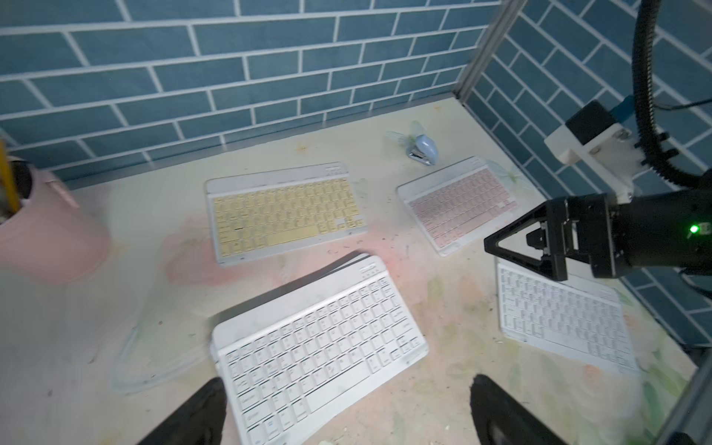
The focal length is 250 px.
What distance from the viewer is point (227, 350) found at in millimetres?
293

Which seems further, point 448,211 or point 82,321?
point 448,211

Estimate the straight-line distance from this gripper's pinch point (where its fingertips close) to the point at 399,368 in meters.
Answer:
0.264

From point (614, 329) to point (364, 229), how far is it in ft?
1.565

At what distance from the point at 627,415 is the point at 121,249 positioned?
0.780 metres

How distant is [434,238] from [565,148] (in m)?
0.237

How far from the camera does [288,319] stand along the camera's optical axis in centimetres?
32.2

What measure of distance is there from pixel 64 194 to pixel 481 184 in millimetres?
651

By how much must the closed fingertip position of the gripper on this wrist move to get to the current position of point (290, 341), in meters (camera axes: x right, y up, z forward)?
(-0.073, -0.073, 0.217)

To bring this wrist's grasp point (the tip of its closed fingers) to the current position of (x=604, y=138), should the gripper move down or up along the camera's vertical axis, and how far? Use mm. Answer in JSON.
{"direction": "up", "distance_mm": 129}

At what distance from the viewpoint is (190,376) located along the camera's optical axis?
0.296 meters

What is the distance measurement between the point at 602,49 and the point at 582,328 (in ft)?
1.587

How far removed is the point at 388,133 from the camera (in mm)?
544

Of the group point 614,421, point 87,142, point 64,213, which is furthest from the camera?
point 614,421

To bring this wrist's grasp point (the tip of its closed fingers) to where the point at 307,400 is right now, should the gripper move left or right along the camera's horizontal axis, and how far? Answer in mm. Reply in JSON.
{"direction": "left", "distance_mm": 48}

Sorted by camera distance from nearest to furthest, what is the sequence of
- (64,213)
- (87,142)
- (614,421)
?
1. (64,213)
2. (87,142)
3. (614,421)

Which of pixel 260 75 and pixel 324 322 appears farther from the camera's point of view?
pixel 260 75

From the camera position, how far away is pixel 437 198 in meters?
0.485

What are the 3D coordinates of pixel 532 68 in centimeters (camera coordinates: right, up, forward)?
(41.6, 35.7, 56.3)

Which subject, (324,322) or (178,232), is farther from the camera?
(178,232)

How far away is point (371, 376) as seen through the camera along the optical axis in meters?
0.316

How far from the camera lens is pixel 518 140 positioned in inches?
24.79

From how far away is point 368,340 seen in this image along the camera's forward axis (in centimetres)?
33.3

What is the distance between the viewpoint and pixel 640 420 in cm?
38.1

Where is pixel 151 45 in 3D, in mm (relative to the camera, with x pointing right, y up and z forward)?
(-231, 211, 293)

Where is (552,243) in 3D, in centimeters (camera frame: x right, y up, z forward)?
(16.9, -0.6, 20.6)

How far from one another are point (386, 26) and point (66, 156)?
52.1 centimetres
